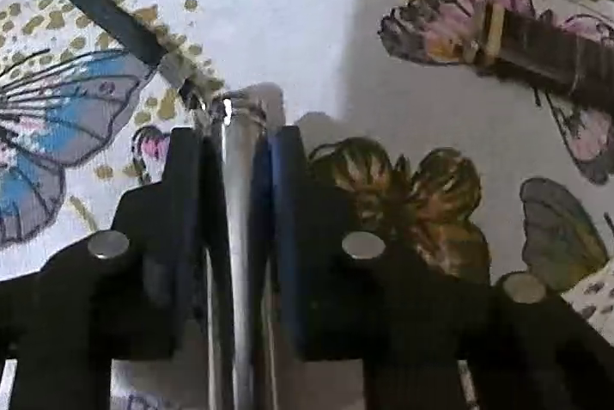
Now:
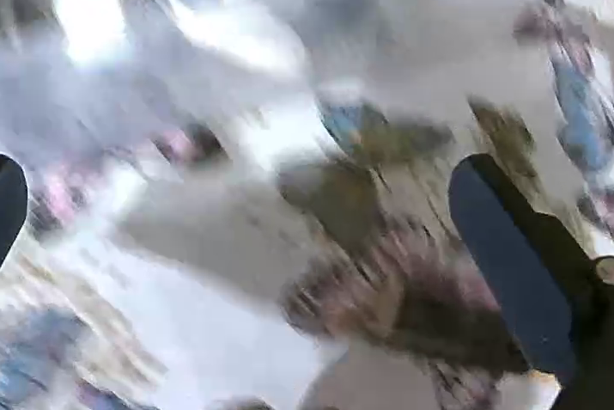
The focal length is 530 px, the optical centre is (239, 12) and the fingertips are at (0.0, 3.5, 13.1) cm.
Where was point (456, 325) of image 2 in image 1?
[565, 54]
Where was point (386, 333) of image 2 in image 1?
[491, 57]
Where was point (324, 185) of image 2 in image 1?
out of view
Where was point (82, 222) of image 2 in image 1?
out of view
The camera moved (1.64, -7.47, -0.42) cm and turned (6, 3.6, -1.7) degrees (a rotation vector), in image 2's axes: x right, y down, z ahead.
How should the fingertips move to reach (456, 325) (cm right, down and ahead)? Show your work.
Same point in image 1: (565, 54)
Lens distortion: too large to triangulate
Depth ≈ 14.9 cm
Right of the camera ≈ 7.6 cm
Down from the camera ≈ 10.9 cm
Offset = (right, down, depth) − fingertips = (7.6, 10.9, 14.9) − (0.0, 3.5, 13.1) = (7.6, 7.4, 1.8) cm
Between the fingers? no
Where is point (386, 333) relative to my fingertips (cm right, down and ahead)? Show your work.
Same point in image 1: (491, 57)
Lens distortion: too large to triangulate
Depth ≈ 15.0 cm
Right of the camera ≈ 5.0 cm
Down from the camera ≈ 10.8 cm
Offset = (right, down, depth) − fingertips = (5.0, 10.8, 15.0) − (0.0, 3.5, 13.1) = (5.0, 7.3, 1.9) cm
Between the fingers? no
